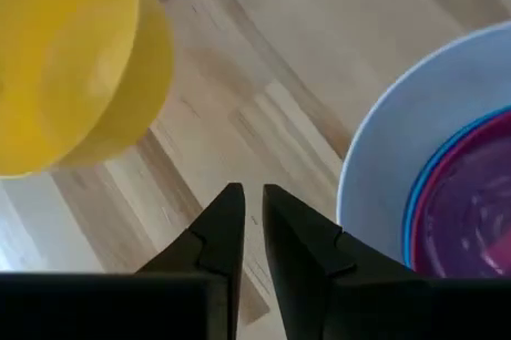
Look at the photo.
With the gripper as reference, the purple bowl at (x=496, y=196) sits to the right.
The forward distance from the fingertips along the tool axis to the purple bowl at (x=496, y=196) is 0.06 m.
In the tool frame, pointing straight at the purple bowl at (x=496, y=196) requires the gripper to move down.
